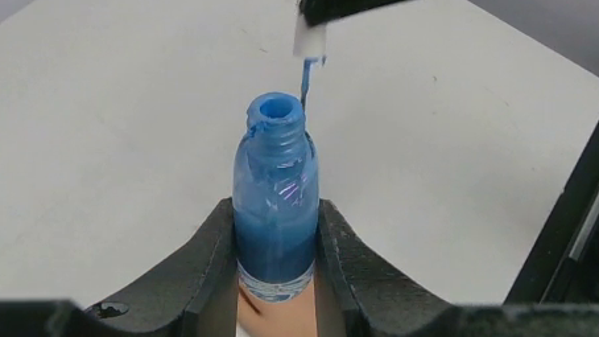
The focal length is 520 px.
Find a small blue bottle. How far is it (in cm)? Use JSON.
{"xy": [276, 167], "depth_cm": 10.9}
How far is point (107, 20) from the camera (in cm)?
69.2
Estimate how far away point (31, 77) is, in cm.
63.4
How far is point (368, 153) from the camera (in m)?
0.632
